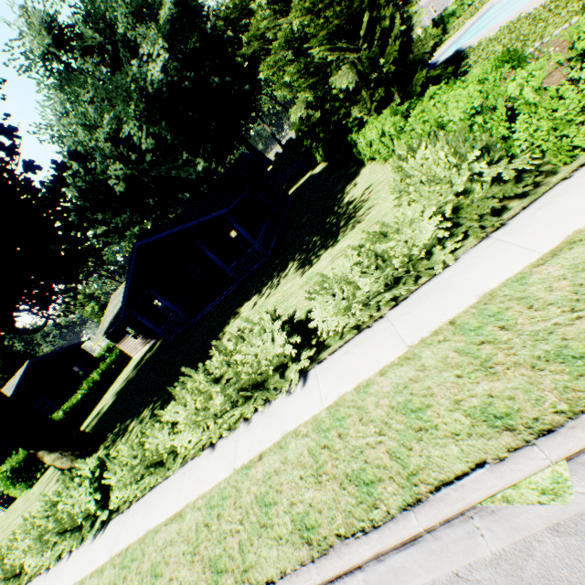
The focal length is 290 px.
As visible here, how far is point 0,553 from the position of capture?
383 inches

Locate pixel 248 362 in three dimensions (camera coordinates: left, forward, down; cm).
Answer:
(98, 648, 155)

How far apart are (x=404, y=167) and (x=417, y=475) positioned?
679 centimetres

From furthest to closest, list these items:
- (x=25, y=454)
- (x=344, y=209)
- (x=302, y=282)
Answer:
(x=25, y=454) → (x=344, y=209) → (x=302, y=282)

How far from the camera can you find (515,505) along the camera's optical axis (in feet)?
8.54

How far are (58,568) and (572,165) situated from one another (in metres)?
15.1

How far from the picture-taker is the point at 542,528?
240 cm

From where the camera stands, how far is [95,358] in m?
33.1

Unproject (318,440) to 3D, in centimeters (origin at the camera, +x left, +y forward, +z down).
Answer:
(-41, 460, 232)

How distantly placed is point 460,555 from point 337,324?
154 inches

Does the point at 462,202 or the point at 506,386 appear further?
the point at 462,202

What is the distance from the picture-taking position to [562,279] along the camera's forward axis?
3.62 metres

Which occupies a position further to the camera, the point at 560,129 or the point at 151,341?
the point at 151,341

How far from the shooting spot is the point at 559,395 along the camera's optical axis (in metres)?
2.83

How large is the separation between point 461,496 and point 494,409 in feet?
3.12

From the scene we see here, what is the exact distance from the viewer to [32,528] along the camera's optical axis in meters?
8.36

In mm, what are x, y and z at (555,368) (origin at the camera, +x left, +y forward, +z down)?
(-2704, 3010, 785)

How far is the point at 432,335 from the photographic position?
14.6ft

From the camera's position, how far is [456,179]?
536 centimetres

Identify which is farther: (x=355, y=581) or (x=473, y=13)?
(x=473, y=13)

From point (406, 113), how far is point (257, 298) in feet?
28.9

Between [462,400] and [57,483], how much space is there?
68.3 ft

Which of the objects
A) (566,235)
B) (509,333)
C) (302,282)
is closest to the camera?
(509,333)
